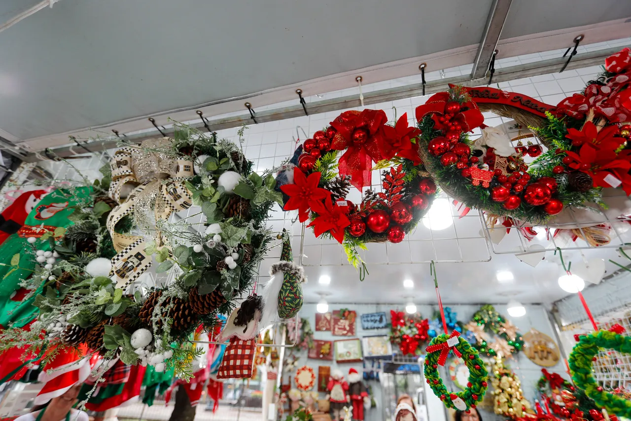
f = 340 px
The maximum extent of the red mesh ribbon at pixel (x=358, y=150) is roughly 7.0 in.
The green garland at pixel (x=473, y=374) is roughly 5.7 in across.
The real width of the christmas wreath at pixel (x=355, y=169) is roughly 13.9 in.
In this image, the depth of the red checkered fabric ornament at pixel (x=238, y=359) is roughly 33.4 in.
